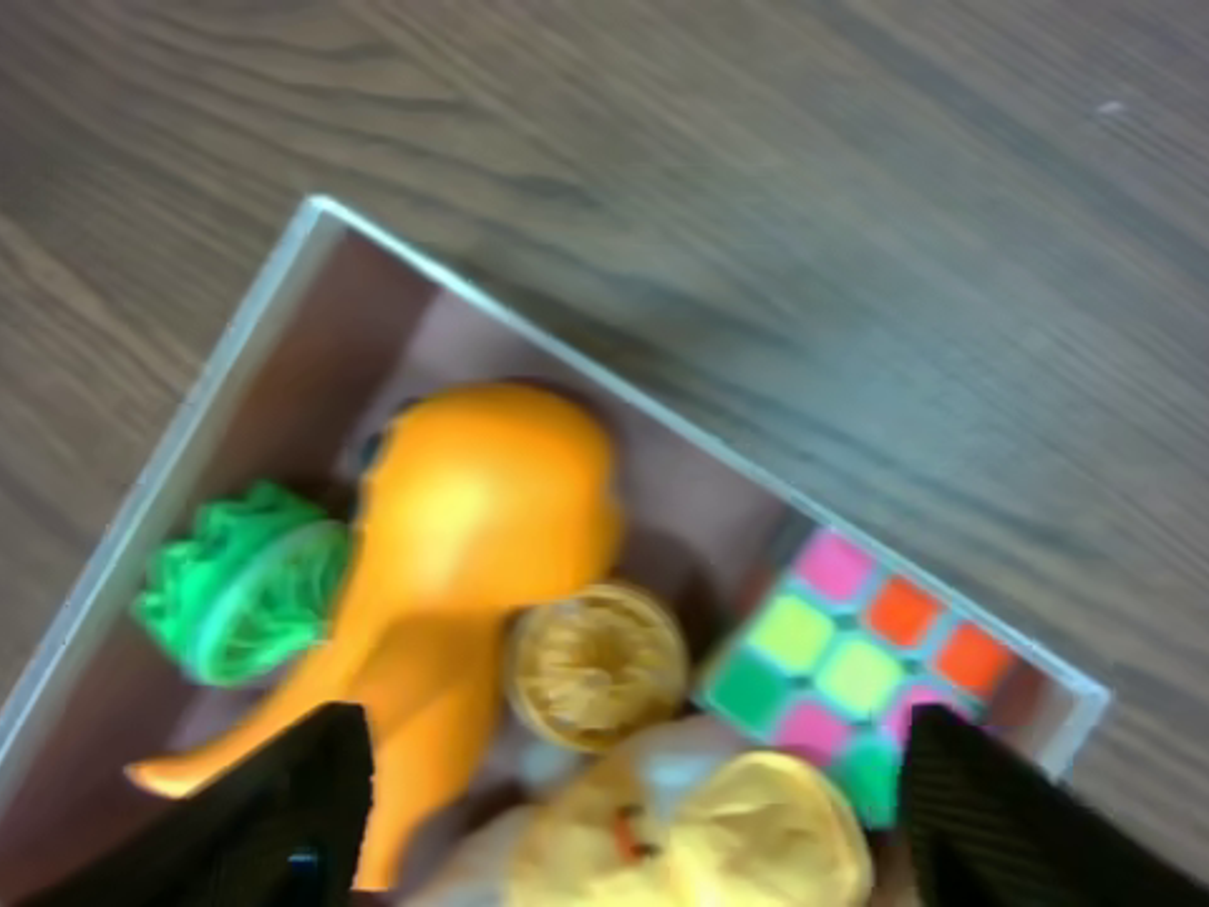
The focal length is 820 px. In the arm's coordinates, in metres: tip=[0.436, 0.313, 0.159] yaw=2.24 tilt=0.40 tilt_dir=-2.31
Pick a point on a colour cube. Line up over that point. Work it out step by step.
Colour cube: at (857, 661)
Spot straight below the gripper: (660, 545)
Offset right in the picture ≈ 0.049 m
Offset up in the picture ≈ -0.018 m
Picture right, in the arm's axes = (cos(yaw), sin(yaw)) = (cos(2.24), sin(2.24)) = (-0.620, 0.784)
Picture up, in the arm's axes = (-sin(yaw), cos(yaw)) = (-0.784, -0.620)
Move = offset right · picture right + offset up · picture up = 0.049 · (-0.620, 0.784) + (-0.018) · (-0.784, -0.620) = (-0.016, 0.050) m
New position = tip + move = (0.436, 0.313) + (-0.016, 0.050) = (0.420, 0.363) m
Length of the move = √((-0.016)² + 0.050²) = 0.052 m
Lined up before the move (within 0.02 m)? 0.052 ≥ 0.02, so no
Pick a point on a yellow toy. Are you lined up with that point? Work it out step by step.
Yellow toy: at (744, 827)
Spot straight below the gripper: (660, 545)
Offset right in the picture ≈ 0.023 m
Offset up in the picture ≈ -0.056 m
Picture right, in the arm's axes = (cos(yaw), sin(yaw)) = (cos(2.24), sin(2.24)) = (-0.620, 0.784)
Picture up, in the arm's axes = (-sin(yaw), cos(yaw)) = (-0.784, -0.620)
Move = offset right · picture right + offset up · picture up = 0.023 · (-0.620, 0.784) + (-0.056) · (-0.784, -0.620) = (0.030, 0.053) m
New position = tip + move = (0.436, 0.313) + (0.030, 0.053) = (0.466, 0.366) m
Length of the move = √(0.030² + 0.053²) = 0.061 m
Lined up (within 0.02 m)? 0.061 ≥ 0.02, so no
